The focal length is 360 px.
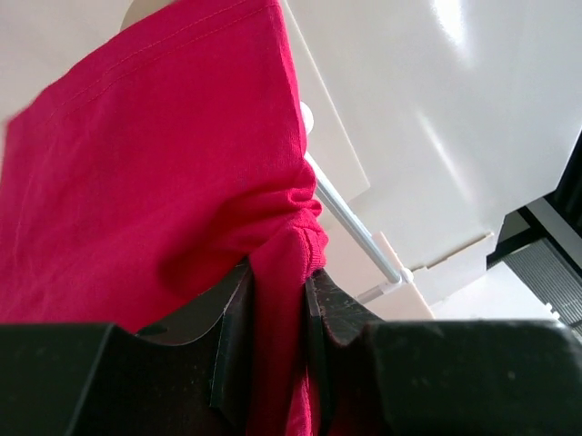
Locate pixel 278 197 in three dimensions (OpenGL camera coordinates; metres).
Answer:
(-0.005, 0.009, -0.125)

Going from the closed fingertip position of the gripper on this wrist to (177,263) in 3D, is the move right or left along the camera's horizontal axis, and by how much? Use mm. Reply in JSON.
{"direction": "left", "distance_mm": 41}

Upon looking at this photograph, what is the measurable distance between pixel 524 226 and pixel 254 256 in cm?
402.2

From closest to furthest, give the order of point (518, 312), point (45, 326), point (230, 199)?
point (45, 326), point (230, 199), point (518, 312)

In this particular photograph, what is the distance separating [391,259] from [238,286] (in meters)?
0.756

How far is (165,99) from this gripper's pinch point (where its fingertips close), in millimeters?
85

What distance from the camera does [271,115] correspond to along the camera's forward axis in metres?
0.135

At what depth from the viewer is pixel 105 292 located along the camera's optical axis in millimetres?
146

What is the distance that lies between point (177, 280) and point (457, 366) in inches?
5.07

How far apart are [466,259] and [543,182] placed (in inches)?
18.62

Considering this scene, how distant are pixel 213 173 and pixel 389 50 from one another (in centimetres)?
58.3

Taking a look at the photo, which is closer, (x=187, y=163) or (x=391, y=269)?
(x=187, y=163)

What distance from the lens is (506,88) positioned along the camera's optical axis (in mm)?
810

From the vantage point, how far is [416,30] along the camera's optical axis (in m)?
0.601

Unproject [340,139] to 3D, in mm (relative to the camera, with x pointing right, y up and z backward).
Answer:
(96, 171, -727)

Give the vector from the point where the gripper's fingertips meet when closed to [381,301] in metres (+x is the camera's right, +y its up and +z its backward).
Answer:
(0.204, -0.160, -0.652)

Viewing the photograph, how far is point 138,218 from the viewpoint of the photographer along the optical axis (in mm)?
149

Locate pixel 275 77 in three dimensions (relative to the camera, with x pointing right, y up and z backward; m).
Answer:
(-0.007, 0.056, -0.135)

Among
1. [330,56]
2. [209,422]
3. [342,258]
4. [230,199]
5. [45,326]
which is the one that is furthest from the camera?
[342,258]

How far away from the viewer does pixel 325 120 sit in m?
0.669

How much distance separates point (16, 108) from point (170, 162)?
1.438 feet

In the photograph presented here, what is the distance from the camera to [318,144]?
2.343 ft

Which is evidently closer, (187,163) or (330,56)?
(187,163)

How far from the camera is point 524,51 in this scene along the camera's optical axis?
0.739m

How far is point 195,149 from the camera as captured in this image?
0.146 metres

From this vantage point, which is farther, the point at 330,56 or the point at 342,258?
the point at 342,258

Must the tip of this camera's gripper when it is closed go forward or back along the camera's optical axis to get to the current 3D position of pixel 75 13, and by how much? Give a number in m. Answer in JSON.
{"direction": "forward", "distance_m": 0.242}
